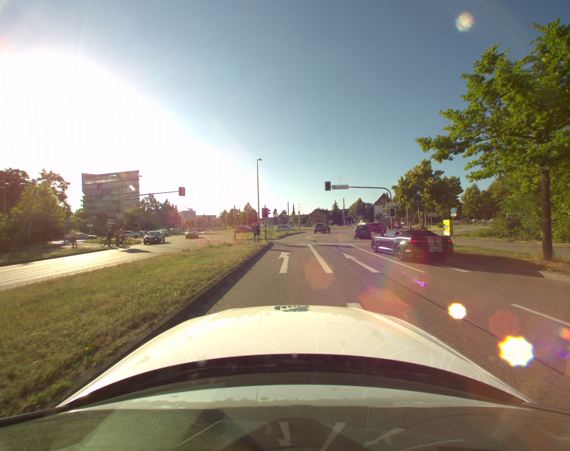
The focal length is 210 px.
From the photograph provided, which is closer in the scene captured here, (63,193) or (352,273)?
(352,273)

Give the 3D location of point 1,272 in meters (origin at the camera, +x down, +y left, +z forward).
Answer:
(2.08, 12.51, 9.27)

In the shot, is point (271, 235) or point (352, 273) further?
point (271, 235)

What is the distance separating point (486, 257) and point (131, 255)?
18.2m

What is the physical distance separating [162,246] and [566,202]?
2657 cm

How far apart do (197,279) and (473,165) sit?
39.7 feet

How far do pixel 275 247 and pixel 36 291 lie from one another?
1074 centimetres

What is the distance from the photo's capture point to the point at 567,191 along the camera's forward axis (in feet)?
33.3

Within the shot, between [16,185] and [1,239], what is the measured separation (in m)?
42.4

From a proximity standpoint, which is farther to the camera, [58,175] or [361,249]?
[58,175]

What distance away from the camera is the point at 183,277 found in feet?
18.0

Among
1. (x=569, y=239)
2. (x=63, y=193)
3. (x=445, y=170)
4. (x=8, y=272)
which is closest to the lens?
(x=8, y=272)

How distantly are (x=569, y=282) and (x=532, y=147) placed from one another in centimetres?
423

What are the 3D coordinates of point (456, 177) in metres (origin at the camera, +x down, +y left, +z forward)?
(-8.03, -28.99, 37.00)

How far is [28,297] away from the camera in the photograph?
405 centimetres

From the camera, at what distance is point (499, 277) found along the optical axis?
5923 mm

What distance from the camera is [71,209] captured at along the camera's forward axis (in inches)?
1927

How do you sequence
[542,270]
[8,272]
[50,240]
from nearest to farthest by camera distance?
[542,270]
[8,272]
[50,240]

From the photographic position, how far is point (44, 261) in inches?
498

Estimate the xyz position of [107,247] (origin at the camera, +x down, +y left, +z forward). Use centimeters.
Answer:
(239, 1884, 2215)

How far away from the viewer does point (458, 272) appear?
6.64 m

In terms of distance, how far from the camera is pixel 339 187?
2304 centimetres

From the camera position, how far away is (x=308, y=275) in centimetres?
644
